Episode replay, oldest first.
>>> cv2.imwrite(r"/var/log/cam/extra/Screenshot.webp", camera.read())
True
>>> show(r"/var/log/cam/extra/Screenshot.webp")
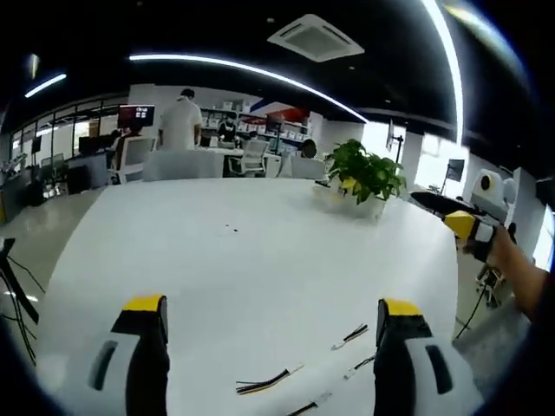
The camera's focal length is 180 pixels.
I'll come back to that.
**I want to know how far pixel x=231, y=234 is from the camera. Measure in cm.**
about 47.0 cm

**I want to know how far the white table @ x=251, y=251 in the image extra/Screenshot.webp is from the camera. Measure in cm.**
about 41.2 cm

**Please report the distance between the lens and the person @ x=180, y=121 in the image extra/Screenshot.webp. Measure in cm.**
about 181.1 cm

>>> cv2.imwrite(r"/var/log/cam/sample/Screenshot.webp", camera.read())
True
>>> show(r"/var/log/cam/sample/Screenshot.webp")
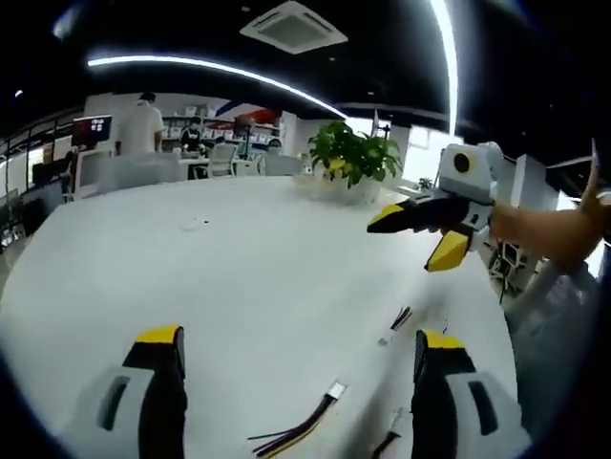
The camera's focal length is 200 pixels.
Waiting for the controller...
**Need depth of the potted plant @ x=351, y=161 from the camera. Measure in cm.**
about 66.7 cm

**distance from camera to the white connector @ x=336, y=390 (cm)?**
about 11.9 cm

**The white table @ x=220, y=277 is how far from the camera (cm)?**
about 23.0 cm

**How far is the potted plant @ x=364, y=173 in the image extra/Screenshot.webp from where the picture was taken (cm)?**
about 67.2 cm

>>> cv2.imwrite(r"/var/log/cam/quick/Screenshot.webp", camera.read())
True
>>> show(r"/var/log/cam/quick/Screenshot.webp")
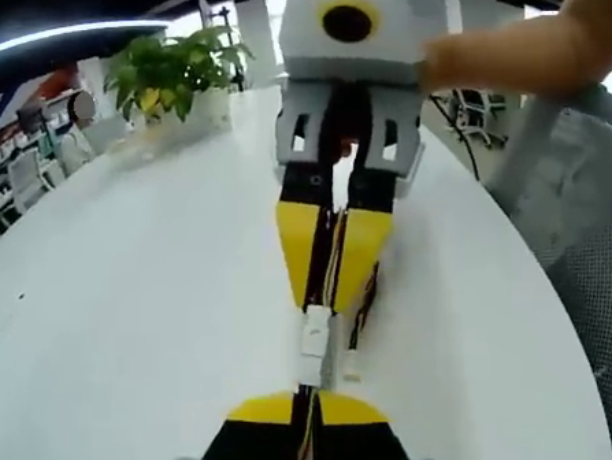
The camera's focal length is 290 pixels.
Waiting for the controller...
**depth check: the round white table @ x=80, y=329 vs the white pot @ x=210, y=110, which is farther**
the white pot

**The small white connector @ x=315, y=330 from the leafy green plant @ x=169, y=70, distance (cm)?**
about 67.3 cm

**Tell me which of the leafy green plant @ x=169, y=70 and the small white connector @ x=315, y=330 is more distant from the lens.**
the leafy green plant

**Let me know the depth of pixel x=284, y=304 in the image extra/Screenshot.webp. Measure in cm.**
about 28.2 cm

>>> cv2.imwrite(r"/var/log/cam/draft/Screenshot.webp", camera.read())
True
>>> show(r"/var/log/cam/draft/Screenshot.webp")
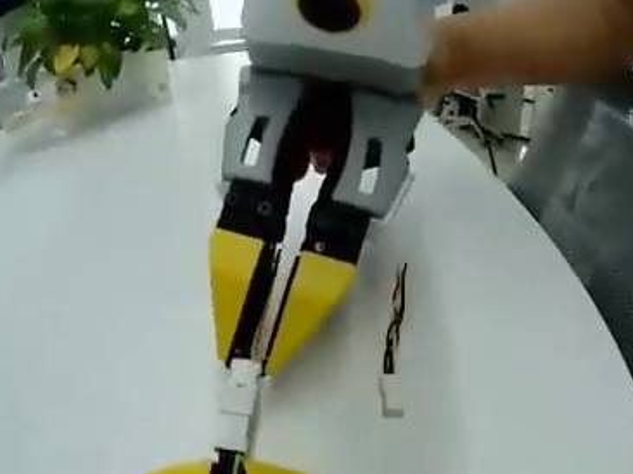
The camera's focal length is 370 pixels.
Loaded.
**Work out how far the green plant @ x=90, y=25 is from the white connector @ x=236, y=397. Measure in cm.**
about 65.9 cm

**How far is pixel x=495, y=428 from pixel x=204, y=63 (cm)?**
about 147.4 cm

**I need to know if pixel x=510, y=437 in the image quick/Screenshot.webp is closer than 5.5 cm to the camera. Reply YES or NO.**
NO

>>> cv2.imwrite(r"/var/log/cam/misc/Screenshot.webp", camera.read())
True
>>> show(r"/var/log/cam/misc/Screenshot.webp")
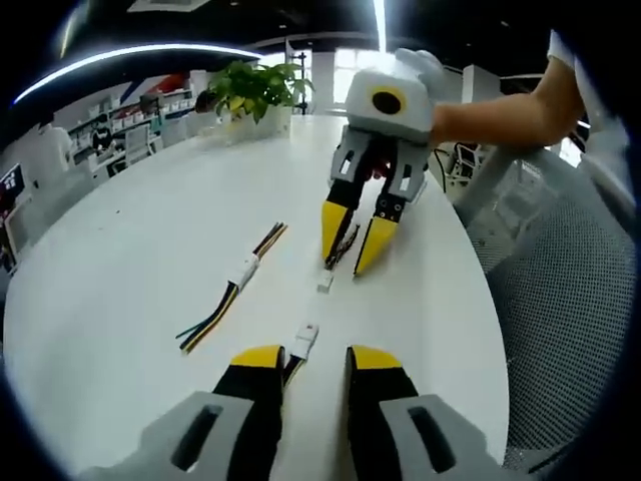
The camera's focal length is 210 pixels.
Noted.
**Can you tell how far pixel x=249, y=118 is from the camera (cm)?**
about 59.5 cm

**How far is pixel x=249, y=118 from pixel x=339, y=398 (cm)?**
about 76.4 cm

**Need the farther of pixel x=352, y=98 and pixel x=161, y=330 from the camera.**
pixel x=352, y=98

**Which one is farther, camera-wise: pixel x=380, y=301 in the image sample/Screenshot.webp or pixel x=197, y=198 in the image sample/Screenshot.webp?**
pixel x=197, y=198 in the image sample/Screenshot.webp

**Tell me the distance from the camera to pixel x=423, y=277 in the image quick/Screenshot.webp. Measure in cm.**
about 19.7 cm

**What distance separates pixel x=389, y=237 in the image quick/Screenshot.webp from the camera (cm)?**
about 24.2 cm

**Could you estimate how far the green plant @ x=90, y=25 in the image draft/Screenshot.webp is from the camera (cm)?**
about 47.4 cm

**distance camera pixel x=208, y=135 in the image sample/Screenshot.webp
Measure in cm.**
about 441.7 cm

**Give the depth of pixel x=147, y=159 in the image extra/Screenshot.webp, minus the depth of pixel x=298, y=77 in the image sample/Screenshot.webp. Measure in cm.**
-280.0 cm

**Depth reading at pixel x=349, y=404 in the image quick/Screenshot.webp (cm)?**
about 8.9 cm

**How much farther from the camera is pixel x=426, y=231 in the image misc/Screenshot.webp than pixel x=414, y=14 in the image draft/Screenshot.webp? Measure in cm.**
11.2 cm

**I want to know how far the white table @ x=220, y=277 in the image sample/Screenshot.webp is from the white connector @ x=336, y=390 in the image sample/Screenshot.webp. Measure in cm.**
about 18.1 cm

